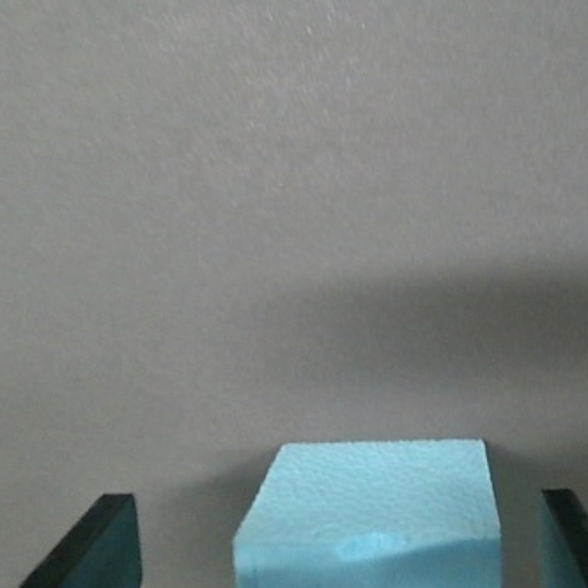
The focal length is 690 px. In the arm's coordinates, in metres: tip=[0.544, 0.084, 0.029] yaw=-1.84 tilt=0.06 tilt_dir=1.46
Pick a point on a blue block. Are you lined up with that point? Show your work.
Blue block: at (371, 555)
Where the gripper would land: (341, 536)
Gap right in the image ≈ 0.010 m
Gap up in the image ≈ 0.010 m (measured parallel to the ground, though from here the point appears below the landing spot)
Image right, in the arm's axes = (cos(yaw), sin(yaw)) = (cos(-1.84), sin(-1.84)) = (-0.266, -0.964)
Image up, in the arm's axes = (-sin(yaw), cos(yaw)) = (0.964, -0.266)
Move = gap right · image right + gap up · image up = 0.010 · (-0.266, -0.964) + 0.010 · (0.964, -0.266) = (0.007, -0.012) m
New position = tip + move = (0.544, 0.084) + (0.007, -0.012) = (0.551, 0.072) m
Distance to move = √(0.007² + (-0.012)²) = 0.014 m
Lined up (within 0.02 m)? 0.014 < 0.02, so yes
